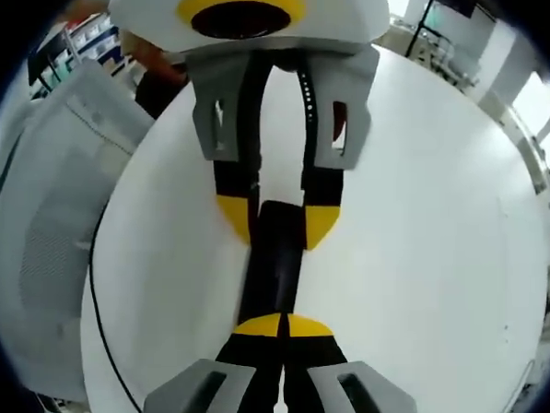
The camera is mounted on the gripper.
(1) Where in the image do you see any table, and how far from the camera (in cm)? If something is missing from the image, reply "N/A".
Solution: <427, 241>, 15.0 centimetres
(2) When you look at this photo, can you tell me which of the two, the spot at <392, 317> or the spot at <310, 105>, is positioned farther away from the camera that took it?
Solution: spot at <392, 317>
